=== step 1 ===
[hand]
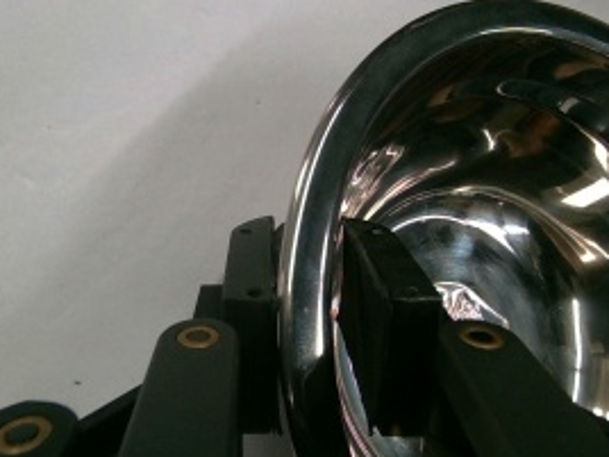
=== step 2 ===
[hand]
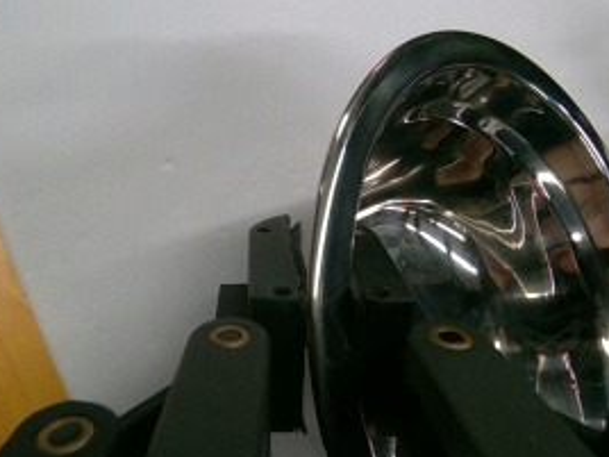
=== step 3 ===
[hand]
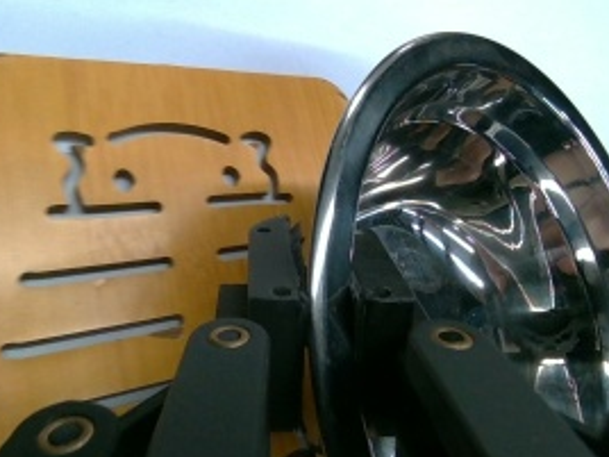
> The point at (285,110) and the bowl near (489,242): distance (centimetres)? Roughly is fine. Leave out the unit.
8
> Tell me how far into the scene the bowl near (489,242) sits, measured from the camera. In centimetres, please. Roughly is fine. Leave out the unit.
17
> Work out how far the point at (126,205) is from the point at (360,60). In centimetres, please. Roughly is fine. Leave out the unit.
11
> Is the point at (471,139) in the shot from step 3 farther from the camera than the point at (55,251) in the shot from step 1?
Yes.
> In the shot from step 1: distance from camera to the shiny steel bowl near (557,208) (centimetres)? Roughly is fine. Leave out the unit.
13
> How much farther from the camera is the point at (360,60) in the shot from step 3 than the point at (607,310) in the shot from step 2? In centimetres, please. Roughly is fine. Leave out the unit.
4
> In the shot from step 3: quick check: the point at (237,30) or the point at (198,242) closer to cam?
point at (198,242)
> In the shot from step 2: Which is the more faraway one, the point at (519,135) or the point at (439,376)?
point at (519,135)
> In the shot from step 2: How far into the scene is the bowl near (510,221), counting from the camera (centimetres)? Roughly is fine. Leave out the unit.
17
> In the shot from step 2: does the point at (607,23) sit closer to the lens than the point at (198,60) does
No.
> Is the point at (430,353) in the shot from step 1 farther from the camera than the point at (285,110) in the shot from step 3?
No.
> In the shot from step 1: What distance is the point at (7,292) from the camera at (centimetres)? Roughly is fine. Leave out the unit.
9
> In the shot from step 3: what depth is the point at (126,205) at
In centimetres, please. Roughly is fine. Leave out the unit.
12
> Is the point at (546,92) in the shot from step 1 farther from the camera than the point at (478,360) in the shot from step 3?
Yes.
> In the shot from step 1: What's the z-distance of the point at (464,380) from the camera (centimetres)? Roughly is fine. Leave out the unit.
6
